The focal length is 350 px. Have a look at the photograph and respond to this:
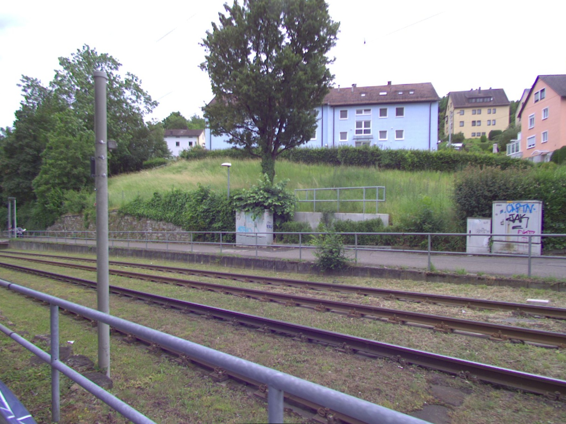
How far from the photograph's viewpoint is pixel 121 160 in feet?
167

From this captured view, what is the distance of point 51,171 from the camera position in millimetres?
35146

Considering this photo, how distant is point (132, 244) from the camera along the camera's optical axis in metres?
19.3

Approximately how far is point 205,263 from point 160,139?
46.1 m

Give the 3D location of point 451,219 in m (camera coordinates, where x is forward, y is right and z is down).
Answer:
(11.20, 5.31, 0.25)

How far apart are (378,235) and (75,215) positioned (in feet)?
97.0

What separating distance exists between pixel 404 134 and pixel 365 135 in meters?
4.57

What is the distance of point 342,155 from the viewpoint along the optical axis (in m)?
33.7

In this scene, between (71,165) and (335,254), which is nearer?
(335,254)

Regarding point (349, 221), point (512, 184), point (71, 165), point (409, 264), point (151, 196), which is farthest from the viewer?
point (71, 165)

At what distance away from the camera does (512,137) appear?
203 feet

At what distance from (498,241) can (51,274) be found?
1453 centimetres

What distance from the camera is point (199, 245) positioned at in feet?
56.1

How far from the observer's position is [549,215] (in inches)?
375

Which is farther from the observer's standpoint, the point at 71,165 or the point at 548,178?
the point at 71,165

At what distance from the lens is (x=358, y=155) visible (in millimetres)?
32909

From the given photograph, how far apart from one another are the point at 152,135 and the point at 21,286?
44.8m

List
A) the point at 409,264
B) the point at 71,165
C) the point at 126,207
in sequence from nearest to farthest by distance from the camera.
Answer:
the point at 409,264 < the point at 126,207 < the point at 71,165

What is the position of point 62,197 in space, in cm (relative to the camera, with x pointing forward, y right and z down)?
(3483, -2199, -142)

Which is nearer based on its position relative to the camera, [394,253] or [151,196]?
[394,253]

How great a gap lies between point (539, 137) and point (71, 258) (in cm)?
5174

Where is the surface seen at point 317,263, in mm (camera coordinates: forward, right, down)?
(10543, 1040, 1484)

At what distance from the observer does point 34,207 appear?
37364 mm
